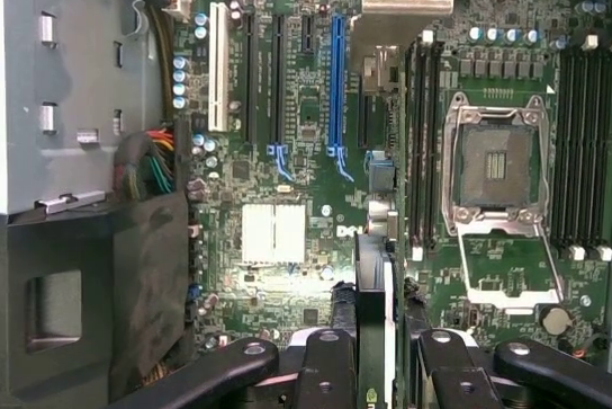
(1) To grasp the processor socket, what opening width is needed? Reply in plain English.
Solution: Something like 75 millimetres.
(2) What's the z-distance of the processor socket from the camera? Reply in plain English.
Solution: Close to 318 millimetres.
(3) What's the depth to the motherboard @ (502,119)? Reply in plain English.
Solution: The depth is 316 millimetres.
